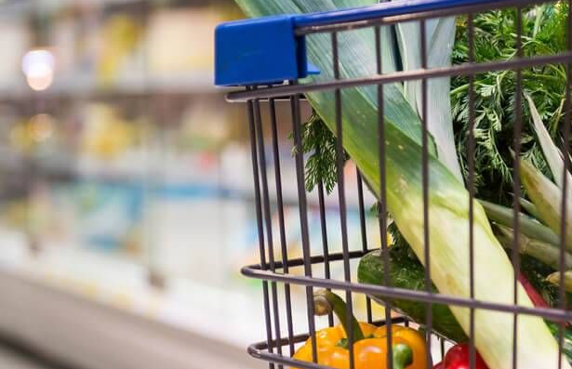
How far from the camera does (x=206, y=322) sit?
2611mm

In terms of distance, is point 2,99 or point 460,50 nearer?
point 460,50

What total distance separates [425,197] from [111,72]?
339 cm

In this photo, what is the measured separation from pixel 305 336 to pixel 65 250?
3217 millimetres

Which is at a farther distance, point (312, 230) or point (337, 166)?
point (312, 230)

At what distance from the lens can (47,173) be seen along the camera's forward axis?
4399mm

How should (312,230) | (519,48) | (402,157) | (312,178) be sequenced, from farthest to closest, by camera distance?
1. (312,230)
2. (312,178)
3. (402,157)
4. (519,48)

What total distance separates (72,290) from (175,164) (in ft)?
1.87

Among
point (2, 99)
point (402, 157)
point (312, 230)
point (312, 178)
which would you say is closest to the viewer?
point (402, 157)

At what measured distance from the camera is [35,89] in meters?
4.35

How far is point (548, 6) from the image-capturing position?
2.80ft

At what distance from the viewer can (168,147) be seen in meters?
3.49

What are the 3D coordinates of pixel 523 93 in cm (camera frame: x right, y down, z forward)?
(20, -8, 83)

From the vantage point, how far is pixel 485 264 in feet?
2.42

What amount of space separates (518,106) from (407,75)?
8cm

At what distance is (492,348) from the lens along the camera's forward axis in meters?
0.73

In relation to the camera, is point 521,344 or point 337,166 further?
point 337,166

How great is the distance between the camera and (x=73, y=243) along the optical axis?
415 cm

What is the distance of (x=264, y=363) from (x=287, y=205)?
883mm

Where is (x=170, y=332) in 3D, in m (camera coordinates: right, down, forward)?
(-0.31, 0.39, 2.67)

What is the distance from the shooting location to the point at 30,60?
437 cm

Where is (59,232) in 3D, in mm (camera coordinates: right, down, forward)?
(-963, 205, 4259)

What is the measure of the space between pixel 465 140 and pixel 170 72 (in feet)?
8.86
